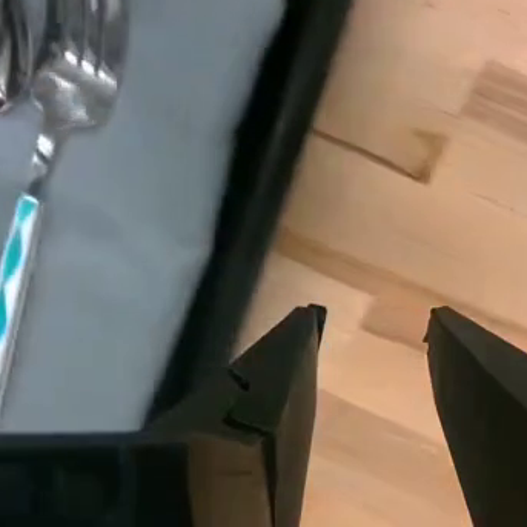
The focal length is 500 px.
Question: Suppose someone pokes the teal-handled fork near [83, 48] so it slides right in the picture; does it go toward the centre or away from the centre of the frame?
Answer: Toward the centre.

Question: Which way should a virtual pan shift the view, left or right, so that the teal-handled fork near [83, 48] drifts toward the edge?
Answer: Right.

